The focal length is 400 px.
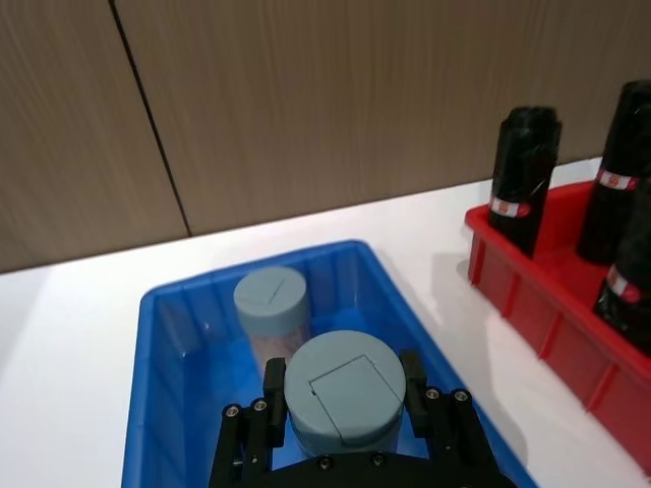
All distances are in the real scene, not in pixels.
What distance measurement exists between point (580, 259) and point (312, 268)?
27.0 centimetres

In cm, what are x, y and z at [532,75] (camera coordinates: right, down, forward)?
(25.0, -19.8, 48.3)

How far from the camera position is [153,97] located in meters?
0.39

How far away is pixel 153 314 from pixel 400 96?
348 mm

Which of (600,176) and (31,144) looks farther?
(31,144)

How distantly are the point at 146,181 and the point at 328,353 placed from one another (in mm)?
345

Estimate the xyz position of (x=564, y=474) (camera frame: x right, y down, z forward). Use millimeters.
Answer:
(143, 143, 240)

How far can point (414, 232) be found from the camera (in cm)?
46.6

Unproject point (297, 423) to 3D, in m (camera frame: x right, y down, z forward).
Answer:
(-0.012, 0.074, 0.160)

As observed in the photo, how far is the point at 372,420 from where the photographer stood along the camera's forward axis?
0.16 m

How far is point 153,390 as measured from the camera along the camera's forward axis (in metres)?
0.23

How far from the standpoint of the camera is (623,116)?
0.31 m

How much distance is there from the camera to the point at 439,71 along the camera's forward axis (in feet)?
1.49

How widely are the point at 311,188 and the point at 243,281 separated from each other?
240mm

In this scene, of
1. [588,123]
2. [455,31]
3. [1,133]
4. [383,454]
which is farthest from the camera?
[588,123]

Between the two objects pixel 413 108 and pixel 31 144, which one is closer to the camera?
pixel 31 144

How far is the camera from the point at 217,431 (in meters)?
0.27

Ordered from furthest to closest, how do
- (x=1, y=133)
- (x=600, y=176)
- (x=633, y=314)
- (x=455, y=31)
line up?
1. (x=455, y=31)
2. (x=1, y=133)
3. (x=600, y=176)
4. (x=633, y=314)

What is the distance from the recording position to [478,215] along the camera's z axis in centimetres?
34.7

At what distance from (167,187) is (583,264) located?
0.44 meters

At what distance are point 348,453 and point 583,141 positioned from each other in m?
0.59

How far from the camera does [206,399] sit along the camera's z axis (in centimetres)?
28.9

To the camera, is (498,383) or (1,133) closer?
(498,383)
